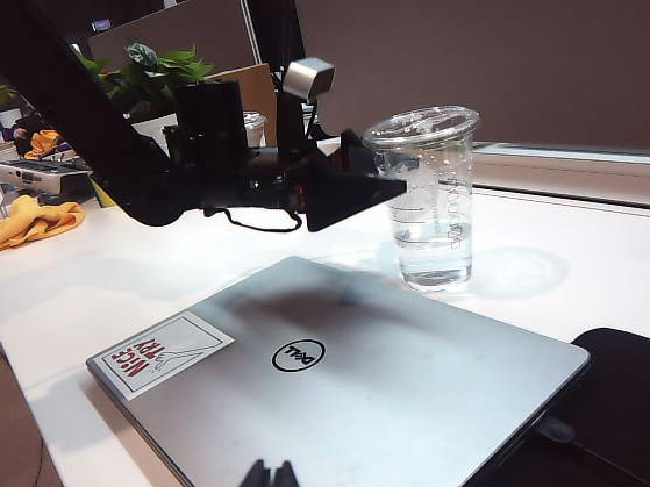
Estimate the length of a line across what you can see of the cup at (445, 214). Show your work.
Actual size ≈ 15.3 cm
Edges: (415, 110), (465, 279)
Size in the image = √((465 − 415)² + (279 − 110)²) = 176 px
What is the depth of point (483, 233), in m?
0.57
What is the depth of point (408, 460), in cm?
28.0
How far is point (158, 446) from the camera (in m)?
0.33
